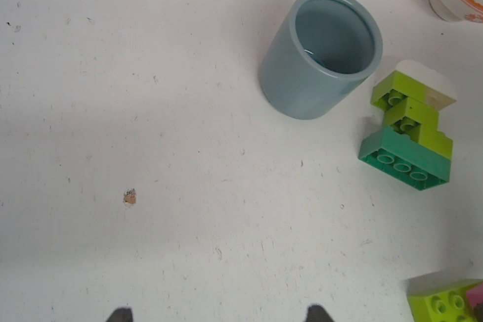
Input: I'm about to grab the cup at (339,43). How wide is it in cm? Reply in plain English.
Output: 7 cm, roughly.
